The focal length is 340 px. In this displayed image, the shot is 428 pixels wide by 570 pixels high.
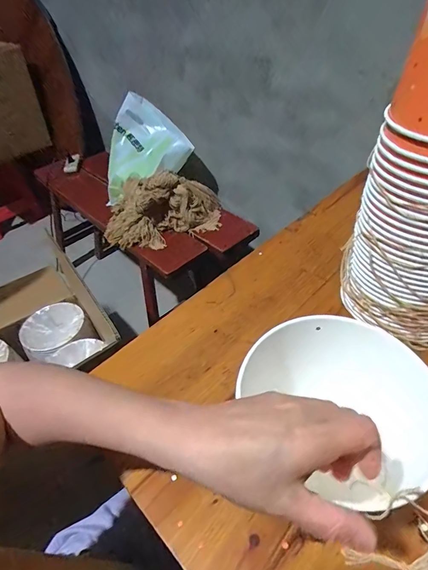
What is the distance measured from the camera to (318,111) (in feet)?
2.879

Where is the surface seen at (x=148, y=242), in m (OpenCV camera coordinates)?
(-0.202, -0.130, 1.029)

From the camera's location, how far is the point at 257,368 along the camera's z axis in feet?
1.002

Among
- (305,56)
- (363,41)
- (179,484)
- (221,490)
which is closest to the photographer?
(221,490)

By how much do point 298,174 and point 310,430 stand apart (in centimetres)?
93.4

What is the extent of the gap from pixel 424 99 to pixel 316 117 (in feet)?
2.156

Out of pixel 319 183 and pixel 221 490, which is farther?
pixel 319 183

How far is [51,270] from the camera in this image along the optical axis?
1.099 meters

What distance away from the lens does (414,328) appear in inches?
17.28

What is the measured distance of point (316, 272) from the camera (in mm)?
579

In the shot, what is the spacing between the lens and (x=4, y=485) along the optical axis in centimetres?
58.9

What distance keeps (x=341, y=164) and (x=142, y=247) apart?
63.6cm

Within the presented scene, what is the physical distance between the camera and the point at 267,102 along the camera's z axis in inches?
37.47

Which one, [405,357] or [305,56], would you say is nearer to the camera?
[405,357]

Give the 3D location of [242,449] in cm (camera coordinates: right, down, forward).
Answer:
(1.8, 10.3, 21.1)

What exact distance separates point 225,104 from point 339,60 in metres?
0.404

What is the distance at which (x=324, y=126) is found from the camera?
0.896 m

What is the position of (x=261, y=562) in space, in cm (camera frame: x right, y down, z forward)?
(4.4, 25.5, 30.8)

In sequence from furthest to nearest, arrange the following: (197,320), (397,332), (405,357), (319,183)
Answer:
(319,183) > (197,320) > (397,332) > (405,357)

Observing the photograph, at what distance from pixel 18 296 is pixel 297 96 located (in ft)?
3.212

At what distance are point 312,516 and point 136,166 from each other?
1.140 metres

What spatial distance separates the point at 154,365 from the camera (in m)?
0.476

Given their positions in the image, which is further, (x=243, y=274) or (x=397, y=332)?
(x=243, y=274)
